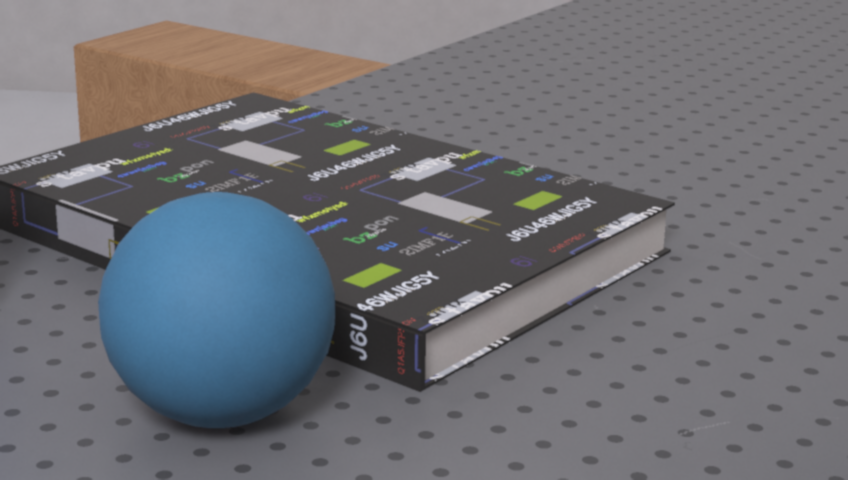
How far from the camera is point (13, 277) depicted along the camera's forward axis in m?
0.45

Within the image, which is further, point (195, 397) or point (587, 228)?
point (587, 228)

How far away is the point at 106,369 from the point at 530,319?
11.8 centimetres

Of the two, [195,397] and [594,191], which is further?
[594,191]

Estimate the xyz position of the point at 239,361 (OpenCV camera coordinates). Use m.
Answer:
(-0.042, 0.027, 0.338)

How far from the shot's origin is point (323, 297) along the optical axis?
1.156 feet

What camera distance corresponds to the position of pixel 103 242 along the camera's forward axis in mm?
454

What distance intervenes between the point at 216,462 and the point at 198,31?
2.13 meters

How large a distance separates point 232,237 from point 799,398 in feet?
0.50

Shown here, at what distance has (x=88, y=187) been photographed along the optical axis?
1.561 ft

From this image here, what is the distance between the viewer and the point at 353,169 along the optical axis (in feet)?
1.63

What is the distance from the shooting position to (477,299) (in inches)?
15.73

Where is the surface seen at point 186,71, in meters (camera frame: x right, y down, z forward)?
(-0.351, -0.249, 2.214)

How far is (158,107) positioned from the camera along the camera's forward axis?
227.0cm

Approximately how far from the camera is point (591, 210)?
1.524ft

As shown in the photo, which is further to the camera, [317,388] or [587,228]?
[587,228]

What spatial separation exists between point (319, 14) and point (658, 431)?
8.849ft

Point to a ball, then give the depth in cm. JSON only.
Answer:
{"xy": [216, 310], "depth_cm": 33.4}
